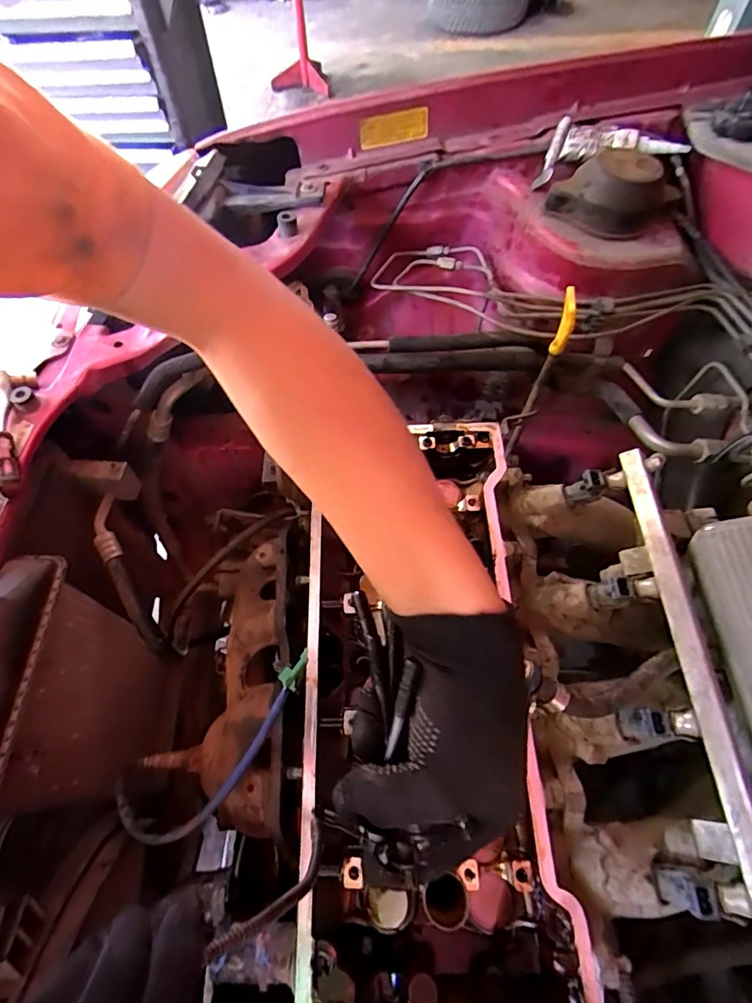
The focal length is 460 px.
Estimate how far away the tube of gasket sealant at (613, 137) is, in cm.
50.2
